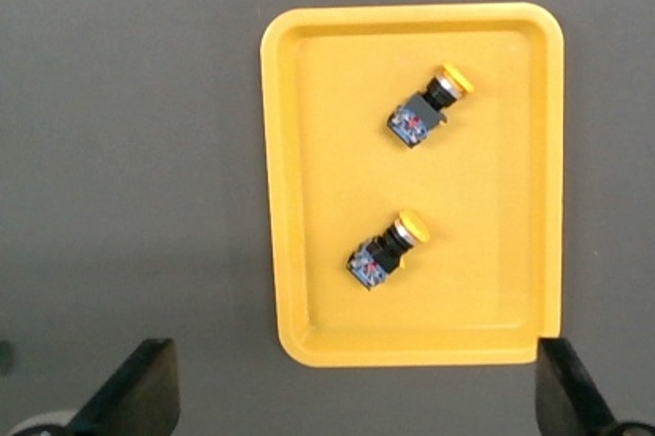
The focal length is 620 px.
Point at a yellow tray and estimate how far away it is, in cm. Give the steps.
Position in the image: (473, 295)
Edge pixels: (411, 7), (418, 363)
Apparent size = sqrt((418 - 411)^2 + (363 - 7)^2) = 356 px
Physical size ≈ 33.1 cm
Distance from the camera = focal length * physical size / apparent size = 620 * 33.1 / 356 = 57.6 cm
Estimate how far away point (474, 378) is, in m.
0.610
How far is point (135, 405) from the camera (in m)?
0.129
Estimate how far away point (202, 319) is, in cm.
61.0
